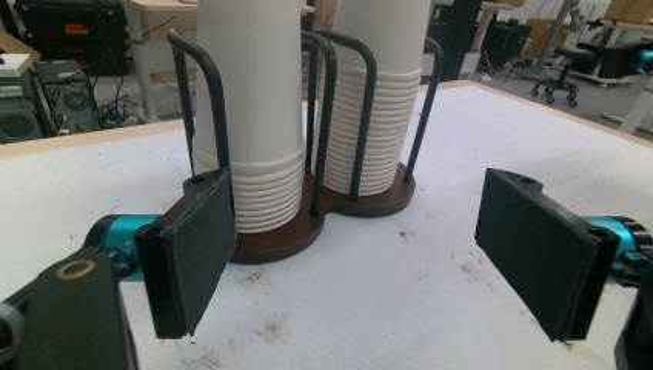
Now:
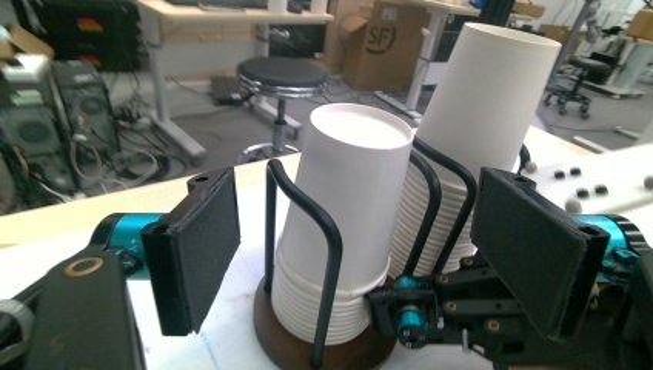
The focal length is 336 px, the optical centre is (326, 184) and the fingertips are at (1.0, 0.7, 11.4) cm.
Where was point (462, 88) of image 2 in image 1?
out of view
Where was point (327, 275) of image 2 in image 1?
[215, 132]
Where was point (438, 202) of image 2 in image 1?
[334, 76]
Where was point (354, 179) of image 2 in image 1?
[236, 31]
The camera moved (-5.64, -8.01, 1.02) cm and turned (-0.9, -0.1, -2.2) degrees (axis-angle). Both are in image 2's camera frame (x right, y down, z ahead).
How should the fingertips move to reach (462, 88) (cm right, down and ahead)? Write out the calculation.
Match in image 1: out of view, so can't triangulate
Depth: about 19.5 cm
Right of the camera = (x - centre x) * depth / focal length = (462 - 326) * 19.5 / 336 = 7.9 cm
Down from the camera = (y - centre y) * depth / focal length = (88 - 184) * 19.5 / 336 = -5.6 cm
From the fingertips = (right, down, depth) - fingertips = (7.9, -5.6, 19.5) - (1.0, 0.7, 11.4) = (6.9, -6.3, 8.1) cm
Is that point where the fingertips would close? no
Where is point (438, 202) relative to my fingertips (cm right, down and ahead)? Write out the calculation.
Match in image 1: (334, 76)
Lens distortion: small
Without the rotation = (334, 76) rotated by (0.9, 0.1, 2.2) degrees = (339, 71)
Parallax in y = 71 - 202 = -131 px
Pixels from centre = 71 - 184 = -113 px
Depth = (focal length * move down - pixels from centre * move ahead) / parallax = (336 * (-8.01) - (-113) * 1.02) / (-131) = (-2691.36 - (-115.26)) / (-131) = -2576.1 / (-131) = 19.7 cm
Right of the camera = (x - centre x) * depth / focal length = (438 - 326) * 19.7 / 336 = 6.6 cm
Down from the camera = (y - centre y) * depth / focal length = (202 - 184) * 19.7 / 336 = 1.1 cm
From the fingertips = (right, down, depth) - fingertips = (6.6, 1.1, 19.7) - (1.0, 0.7, 11.4) = (5.6, 0.4, 8.3) cm
Is that point where the fingertips would close? no
